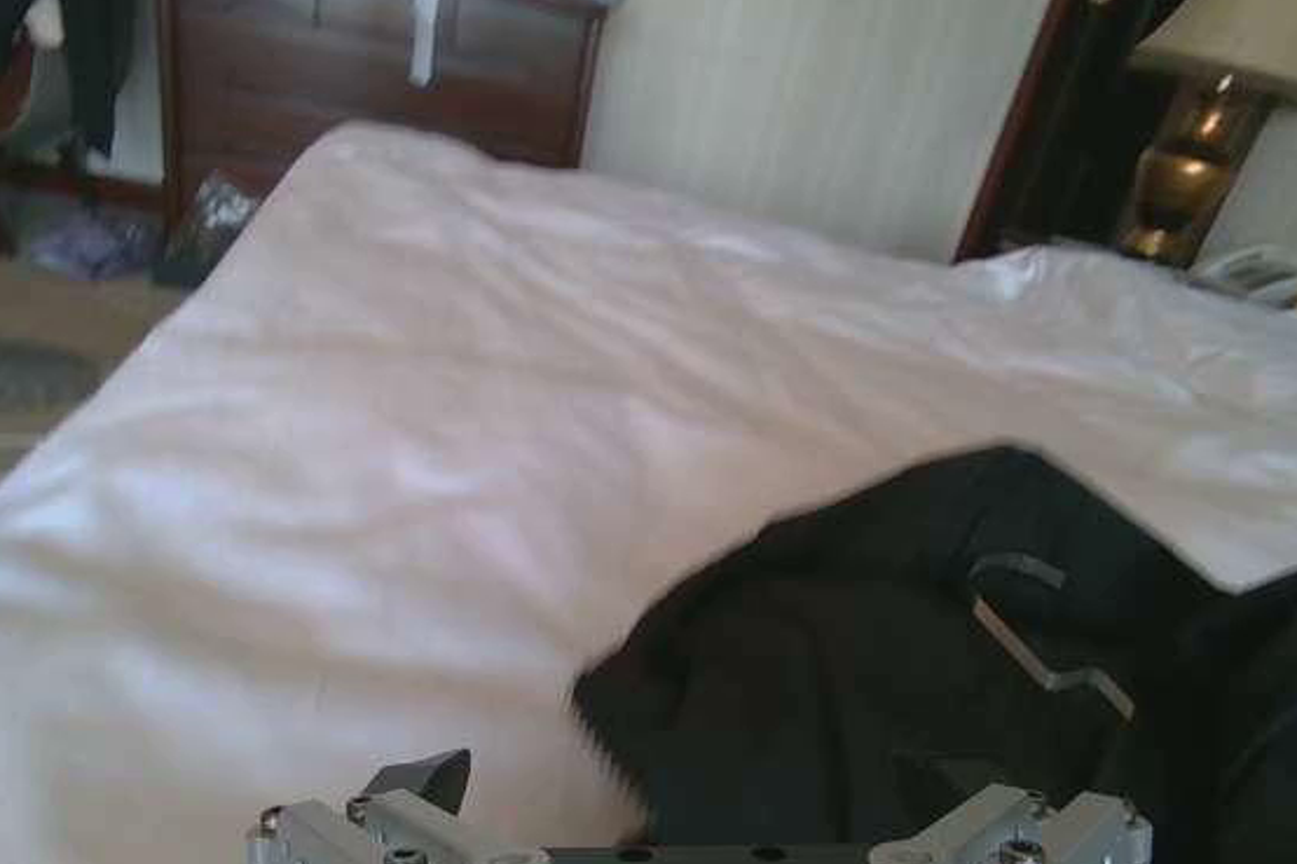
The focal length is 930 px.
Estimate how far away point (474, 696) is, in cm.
33.8
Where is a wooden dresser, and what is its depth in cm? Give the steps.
Location: (268, 62)
Edge pixels: (162, 99), (590, 80)
Apparent span = √((590 - 162)² + (99 - 80)²) = 428 px
Physical span ≈ 118.6 cm
Distance = focal length × physical span / apparent span = 930 × 118.6 / 428 = 257.7 cm
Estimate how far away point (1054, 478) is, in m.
0.415
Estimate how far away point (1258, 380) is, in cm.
104.7
